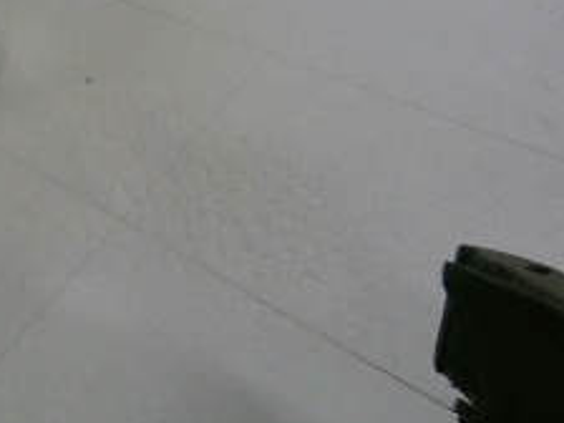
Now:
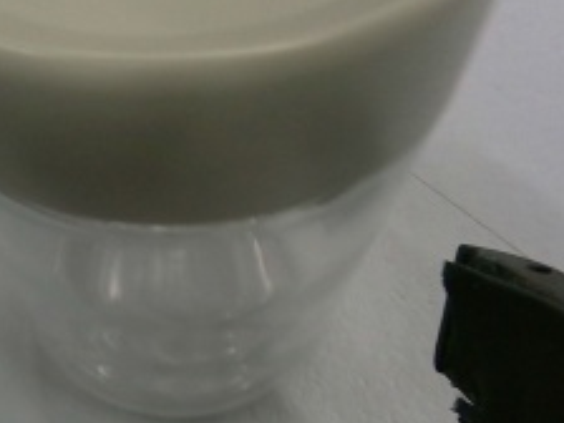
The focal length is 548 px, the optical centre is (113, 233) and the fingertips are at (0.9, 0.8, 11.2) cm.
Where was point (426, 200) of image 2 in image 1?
[80, 0]
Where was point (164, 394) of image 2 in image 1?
out of view
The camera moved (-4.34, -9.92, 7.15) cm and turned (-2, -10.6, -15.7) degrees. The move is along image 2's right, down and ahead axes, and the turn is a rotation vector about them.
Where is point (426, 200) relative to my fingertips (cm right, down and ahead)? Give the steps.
Same point in image 1: (80, 0)
Lens distortion: small
Without the rotation = (80, 0) rotated by (2, 10.6, 15.7) degrees = (250, -13)
Parallax in y = -13 - 200 = -213 px
Pixels from centre = -13 - 233 = -246 px
Depth = (focal length × move down - pixels from centre × move ahead) / parallax = (548 × (-9.92) - (-246) × 7.15) / (-213) = (-5436.16 - (-1758.9)) / (-213) = -3677.26 / (-213) = 17.3 cm
Right of the camera = (x - centre x) × depth / focal length = (426 - 113) × 17.3 / 548 = 9.9 cm
Down from the camera = (y - centre y) × depth / focal length = (200 - 233) × 17.3 / 548 = -1.0 cm
Offset = (right, down, depth) - fingertips = (9.9, -1.0, 17.3) - (0.9, 0.8, 11.2) = (9.0, -1.8, 6.1) cm
Between the fingers? no
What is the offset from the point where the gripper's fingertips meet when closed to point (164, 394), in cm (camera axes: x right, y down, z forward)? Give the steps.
Same point in image 1: out of view, so can't triangulate
Depth by eye ≈ 14.4 cm
Right of the camera = (x - centre x) × depth / focal length = (164 - 113) × 14.4 / 548 = 1.3 cm
Down from the camera = (y - centre y) × depth / focal length = (394 - 233) × 14.4 / 548 = 4.2 cm
Offset = (right, down, depth) - fingertips = (1.3, 4.2, 14.4) - (0.9, 0.8, 11.2) = (0.4, 3.4, 3.2) cm
Between the fingers? no
